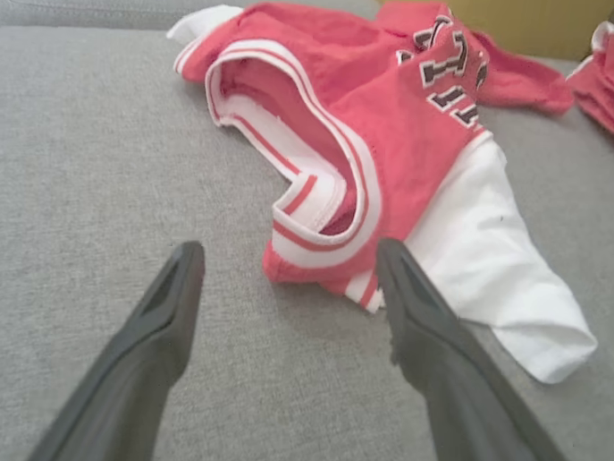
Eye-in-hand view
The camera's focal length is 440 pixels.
* **sensor-to-garment @ x=375, y=116 distance:** 0.219 m
* **range to the surface at x=21, y=96:** 0.241 m
* **true distance the garment @ x=375, y=116 to the surface at x=239, y=100:** 0.082 m
